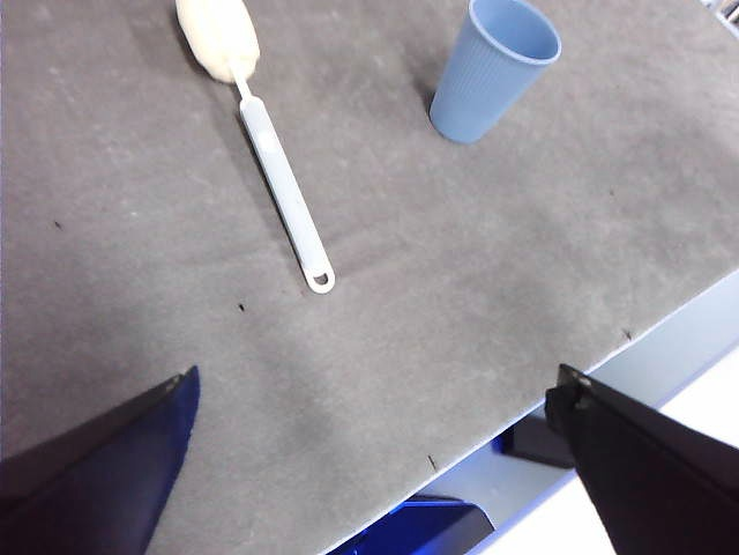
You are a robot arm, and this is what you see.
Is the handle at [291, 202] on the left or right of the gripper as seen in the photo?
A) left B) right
A
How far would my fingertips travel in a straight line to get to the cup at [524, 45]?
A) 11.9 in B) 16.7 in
B
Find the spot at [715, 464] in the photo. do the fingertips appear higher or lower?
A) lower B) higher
B
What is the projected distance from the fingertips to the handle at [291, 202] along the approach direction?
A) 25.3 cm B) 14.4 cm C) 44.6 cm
A
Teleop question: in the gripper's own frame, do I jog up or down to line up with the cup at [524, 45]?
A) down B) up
B
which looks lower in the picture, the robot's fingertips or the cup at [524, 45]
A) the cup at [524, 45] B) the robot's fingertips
B
